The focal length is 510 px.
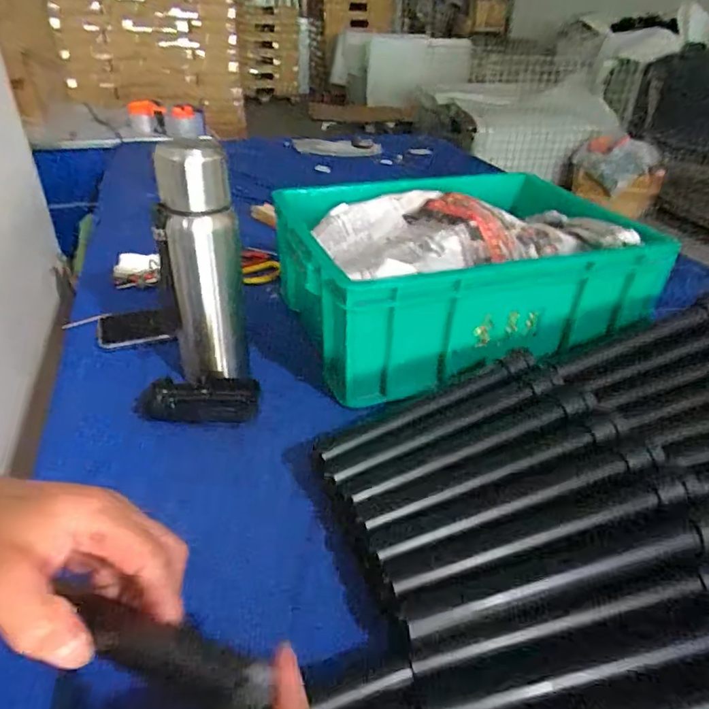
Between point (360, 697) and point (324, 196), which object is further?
point (324, 196)

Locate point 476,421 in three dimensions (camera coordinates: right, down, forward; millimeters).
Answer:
(107, 59, 451)

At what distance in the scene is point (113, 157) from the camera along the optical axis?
1.49 m

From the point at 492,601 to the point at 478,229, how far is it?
1.266 feet

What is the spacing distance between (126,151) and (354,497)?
1456 millimetres

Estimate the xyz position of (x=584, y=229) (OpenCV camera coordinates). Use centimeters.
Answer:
(26.8, -14.6, 60.1)

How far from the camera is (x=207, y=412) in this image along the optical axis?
0.52 m

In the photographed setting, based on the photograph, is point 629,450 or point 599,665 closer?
point 599,665

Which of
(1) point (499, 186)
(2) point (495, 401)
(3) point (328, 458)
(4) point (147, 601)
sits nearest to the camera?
(4) point (147, 601)

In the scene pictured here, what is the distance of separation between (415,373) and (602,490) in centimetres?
21.4

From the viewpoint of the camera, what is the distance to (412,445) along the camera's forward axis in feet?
1.41

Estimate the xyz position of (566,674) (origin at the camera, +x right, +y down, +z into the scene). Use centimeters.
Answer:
(12.6, 19.0, 30.6)

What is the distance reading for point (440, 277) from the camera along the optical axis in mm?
477

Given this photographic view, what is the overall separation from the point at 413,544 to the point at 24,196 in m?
1.38

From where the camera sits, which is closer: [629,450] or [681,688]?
[681,688]

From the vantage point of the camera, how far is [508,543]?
35.4 centimetres

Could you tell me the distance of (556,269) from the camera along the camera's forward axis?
0.52 m

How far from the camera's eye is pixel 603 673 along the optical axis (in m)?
0.31

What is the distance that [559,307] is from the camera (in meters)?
0.56

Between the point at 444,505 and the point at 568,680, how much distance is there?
0.413ft

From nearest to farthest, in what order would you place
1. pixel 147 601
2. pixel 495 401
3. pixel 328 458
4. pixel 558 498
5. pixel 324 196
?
pixel 147 601
pixel 558 498
pixel 328 458
pixel 495 401
pixel 324 196

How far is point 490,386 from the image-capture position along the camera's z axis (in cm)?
48.9

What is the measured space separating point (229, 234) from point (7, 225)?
108.6 centimetres
